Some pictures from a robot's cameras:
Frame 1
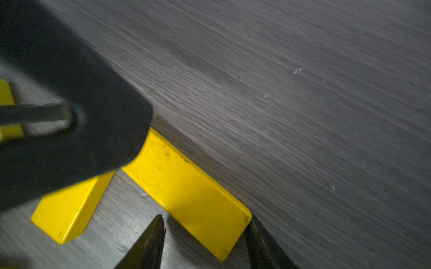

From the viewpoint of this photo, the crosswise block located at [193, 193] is 0.089 metres away.
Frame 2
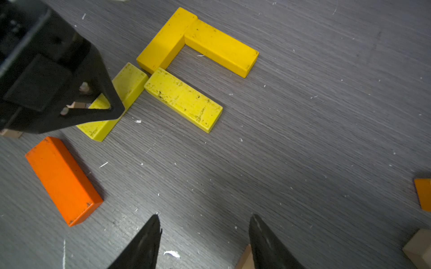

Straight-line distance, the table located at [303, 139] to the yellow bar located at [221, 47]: 0.138 metres.
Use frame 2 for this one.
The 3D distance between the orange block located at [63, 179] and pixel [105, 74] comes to 0.111 metres.
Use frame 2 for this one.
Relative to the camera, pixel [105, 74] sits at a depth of 0.117 metres.
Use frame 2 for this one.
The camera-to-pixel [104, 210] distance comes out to 0.155 metres.
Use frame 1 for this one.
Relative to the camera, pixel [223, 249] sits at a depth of 0.083 metres.
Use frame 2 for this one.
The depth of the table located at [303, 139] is 0.165 metres.
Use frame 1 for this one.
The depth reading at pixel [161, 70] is 0.120 metres.
